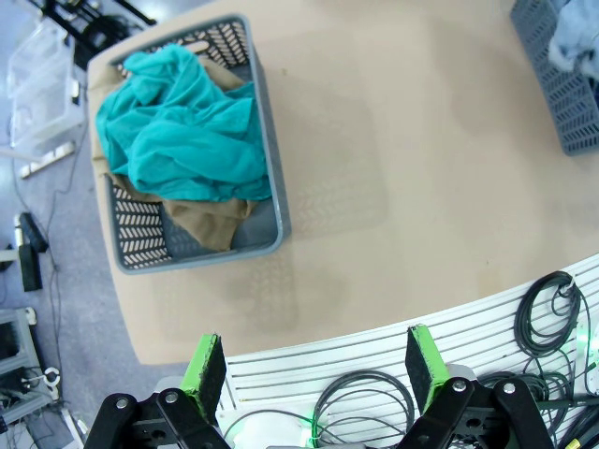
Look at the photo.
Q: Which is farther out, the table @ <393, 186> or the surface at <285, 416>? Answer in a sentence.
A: Out of the table @ <393, 186> and the surface at <285, 416>, the one further from the camera is the surface at <285, 416>.
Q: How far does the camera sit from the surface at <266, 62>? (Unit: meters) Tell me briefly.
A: The depth of the surface at <266, 62> is 0.49 m.
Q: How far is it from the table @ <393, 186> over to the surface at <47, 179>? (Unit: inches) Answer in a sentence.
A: In the real scene, the table @ <393, 186> and the surface at <47, 179> are separated by 77 in, point to point.
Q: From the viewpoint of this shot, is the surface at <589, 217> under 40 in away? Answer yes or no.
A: Yes
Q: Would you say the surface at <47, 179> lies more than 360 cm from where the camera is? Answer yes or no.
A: No
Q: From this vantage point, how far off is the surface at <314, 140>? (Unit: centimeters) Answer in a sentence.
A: The surface at <314, 140> lies at roughly 49 cm from the camera.
